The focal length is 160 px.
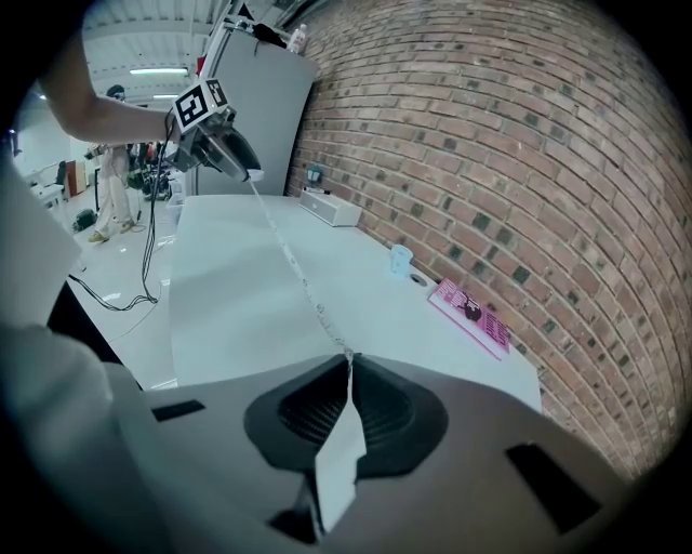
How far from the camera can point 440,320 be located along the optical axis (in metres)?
0.34

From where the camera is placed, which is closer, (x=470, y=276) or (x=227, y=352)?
(x=227, y=352)

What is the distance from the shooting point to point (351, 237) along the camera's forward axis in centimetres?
56.3

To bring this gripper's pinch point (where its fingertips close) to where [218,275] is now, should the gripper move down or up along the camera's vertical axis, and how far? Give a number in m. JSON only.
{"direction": "up", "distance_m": 0.054}

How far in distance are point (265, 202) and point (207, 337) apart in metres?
0.60

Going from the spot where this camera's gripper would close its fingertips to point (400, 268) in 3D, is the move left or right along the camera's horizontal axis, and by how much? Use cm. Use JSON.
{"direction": "right", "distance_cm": 14.3}

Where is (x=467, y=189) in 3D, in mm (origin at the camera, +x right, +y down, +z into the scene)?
(333, -247, 379)

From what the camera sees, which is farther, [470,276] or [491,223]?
[470,276]

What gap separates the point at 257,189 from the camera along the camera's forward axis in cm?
78.1

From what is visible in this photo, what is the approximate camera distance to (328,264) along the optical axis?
37.7 cm

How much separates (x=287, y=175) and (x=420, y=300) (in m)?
1.10

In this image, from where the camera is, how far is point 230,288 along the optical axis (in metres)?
0.23

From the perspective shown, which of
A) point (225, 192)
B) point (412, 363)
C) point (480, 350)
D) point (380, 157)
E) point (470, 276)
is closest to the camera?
point (412, 363)

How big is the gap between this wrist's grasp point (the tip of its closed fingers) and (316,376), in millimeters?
30

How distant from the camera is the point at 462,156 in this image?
1.173 ft

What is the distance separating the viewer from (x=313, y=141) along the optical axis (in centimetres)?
73.3

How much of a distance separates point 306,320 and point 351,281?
0.14 m

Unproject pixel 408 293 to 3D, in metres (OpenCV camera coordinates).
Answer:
(0.139, 0.043, 0.386)

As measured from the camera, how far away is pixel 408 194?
503 millimetres

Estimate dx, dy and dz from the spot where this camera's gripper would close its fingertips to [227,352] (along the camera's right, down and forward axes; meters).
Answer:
(-0.142, 0.039, 0.052)

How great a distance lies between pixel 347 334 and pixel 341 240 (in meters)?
0.34

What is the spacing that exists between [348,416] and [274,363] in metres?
0.11

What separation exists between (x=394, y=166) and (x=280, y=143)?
654 millimetres

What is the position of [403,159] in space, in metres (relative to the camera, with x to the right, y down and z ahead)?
(0.180, -0.398, 0.476)

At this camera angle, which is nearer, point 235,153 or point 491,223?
point 235,153

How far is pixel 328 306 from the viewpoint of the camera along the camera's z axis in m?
0.28

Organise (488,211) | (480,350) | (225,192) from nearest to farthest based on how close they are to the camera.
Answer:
(480,350) < (488,211) < (225,192)
